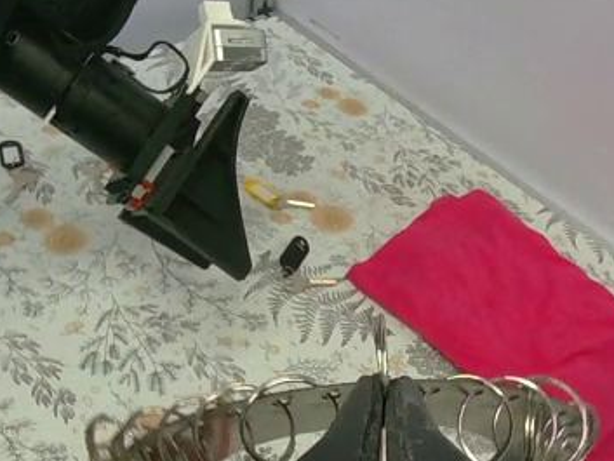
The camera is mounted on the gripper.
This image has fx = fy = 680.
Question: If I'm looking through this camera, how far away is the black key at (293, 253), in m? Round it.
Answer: 0.69 m.

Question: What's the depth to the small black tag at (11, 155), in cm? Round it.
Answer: 75 cm.

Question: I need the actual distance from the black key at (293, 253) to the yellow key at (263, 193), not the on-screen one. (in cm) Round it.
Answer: 10 cm.

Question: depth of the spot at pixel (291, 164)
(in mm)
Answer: 803 mm.

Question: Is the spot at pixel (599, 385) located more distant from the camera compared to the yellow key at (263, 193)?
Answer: No.

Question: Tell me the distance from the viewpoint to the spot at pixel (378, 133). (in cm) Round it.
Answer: 87 cm.

